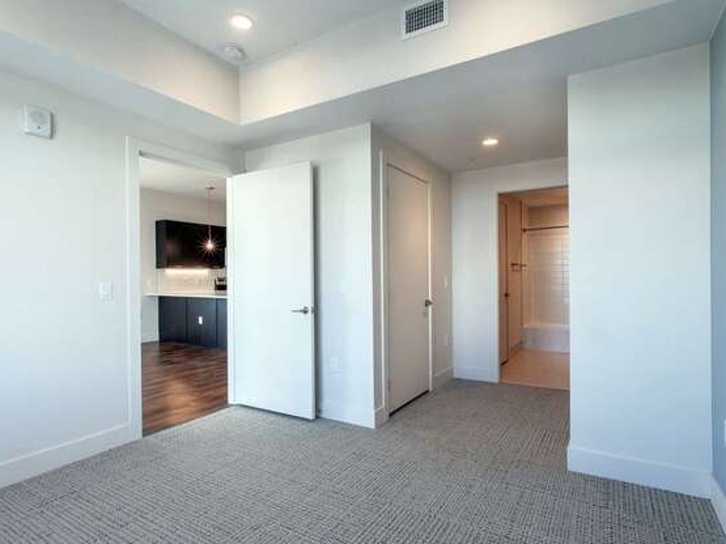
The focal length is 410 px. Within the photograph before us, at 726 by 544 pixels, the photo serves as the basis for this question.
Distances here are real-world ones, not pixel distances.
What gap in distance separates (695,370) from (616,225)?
838mm

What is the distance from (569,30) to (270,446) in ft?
9.72

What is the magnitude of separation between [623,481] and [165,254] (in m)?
6.89

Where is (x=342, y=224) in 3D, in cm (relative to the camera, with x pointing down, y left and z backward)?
(-38, 16, -330)

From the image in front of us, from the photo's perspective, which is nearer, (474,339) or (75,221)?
(75,221)

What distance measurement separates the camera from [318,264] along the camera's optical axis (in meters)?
3.44

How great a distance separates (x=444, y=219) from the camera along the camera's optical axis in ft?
14.7

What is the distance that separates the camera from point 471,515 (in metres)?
1.99

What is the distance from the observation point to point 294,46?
2.83m

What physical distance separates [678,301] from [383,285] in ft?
6.17

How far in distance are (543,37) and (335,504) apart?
8.34 ft

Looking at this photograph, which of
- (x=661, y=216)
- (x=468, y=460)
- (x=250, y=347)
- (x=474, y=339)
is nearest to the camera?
(x=661, y=216)

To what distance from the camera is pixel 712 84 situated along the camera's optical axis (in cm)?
202

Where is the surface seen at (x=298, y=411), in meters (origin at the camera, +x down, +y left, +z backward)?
(1.12, 0.51, -3.35)

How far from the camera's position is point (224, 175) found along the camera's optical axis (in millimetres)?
3791

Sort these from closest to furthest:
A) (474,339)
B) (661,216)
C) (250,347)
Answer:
(661,216), (250,347), (474,339)

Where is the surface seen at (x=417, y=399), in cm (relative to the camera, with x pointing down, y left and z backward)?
(119, -51, -385)

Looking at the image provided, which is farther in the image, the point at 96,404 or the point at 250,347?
the point at 250,347

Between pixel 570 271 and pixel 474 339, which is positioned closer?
pixel 570 271

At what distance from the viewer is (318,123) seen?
125 inches

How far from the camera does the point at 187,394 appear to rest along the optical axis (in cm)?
406

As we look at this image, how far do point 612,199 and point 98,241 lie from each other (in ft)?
10.5

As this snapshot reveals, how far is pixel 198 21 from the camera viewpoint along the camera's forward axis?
2.55 m
